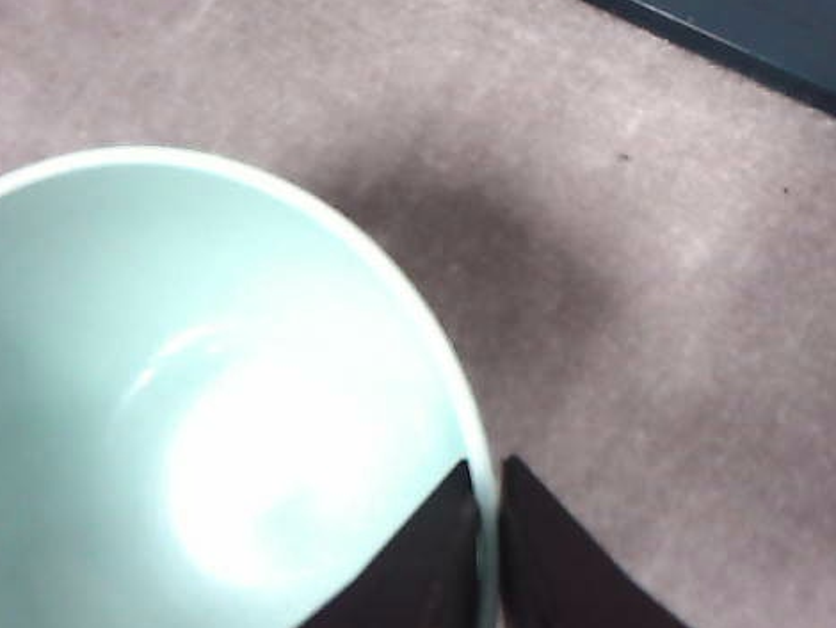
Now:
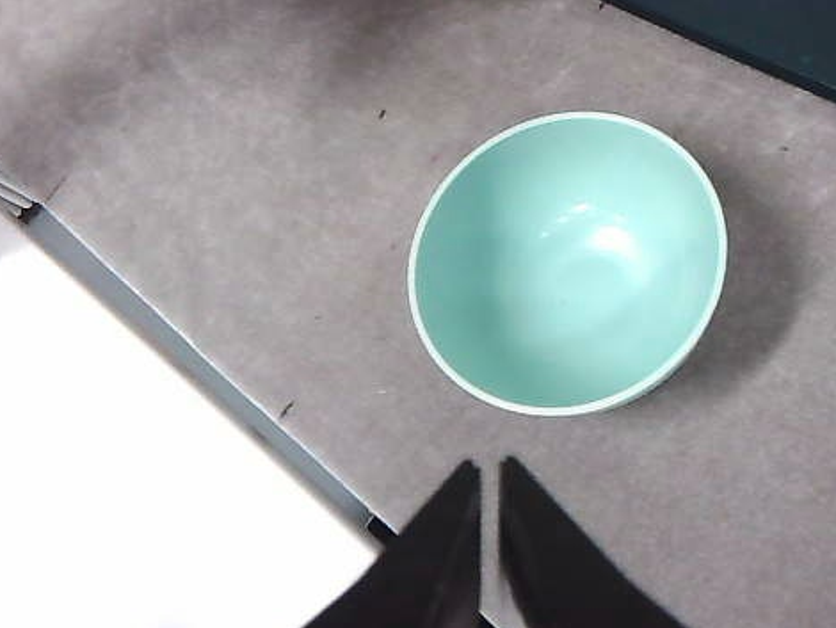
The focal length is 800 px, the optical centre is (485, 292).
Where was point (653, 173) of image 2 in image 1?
[358, 280]
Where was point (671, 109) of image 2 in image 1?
[413, 77]
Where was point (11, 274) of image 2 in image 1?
out of view
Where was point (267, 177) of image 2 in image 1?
out of view
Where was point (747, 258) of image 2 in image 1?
[570, 382]
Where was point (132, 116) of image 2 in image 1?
out of view
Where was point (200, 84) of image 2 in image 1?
out of view
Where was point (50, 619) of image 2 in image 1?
out of view
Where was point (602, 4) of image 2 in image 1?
out of view
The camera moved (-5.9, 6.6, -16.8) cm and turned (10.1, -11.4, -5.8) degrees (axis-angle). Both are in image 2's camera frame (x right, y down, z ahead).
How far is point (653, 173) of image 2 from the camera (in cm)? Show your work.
Match in image 1: (358, 280)
Lens distortion: small
Without the rotation = (358, 280) rotated by (-10.1, 11.4, 5.8) degrees = (512, 417)
Shift in y = 417 − 173 = 244 px
Pixels from centre = 417 − 292 = 125 px
Depth = (focal length × move down − pixels from centre × move ahead) ÷ shift = (800 × 6.6 − 125 × (-16.8)) ÷ 244 = (5280 − (-2100)) ÷ 244 = 7380 ÷ 244 = 30.2 cm
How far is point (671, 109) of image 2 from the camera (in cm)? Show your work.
Match in image 1: (413, 77)
Lens distortion: small
Without the rotation = (413, 77) rotated by (-10.1, 11.4, 5.8) degrees = (587, 224)
Shift in y = 224 − 109 = 115 px
Pixels from centre = 224 − 292 = -68 px
Depth = (focal length × move down − pixels from centre × move ahead) ÷ shift = (800 × 6.6 − (-68) × (-16.8)) ÷ 115 = (5280 − 1142.4) ÷ 115 = 4137.6 ÷ 115 = 36.0 cm
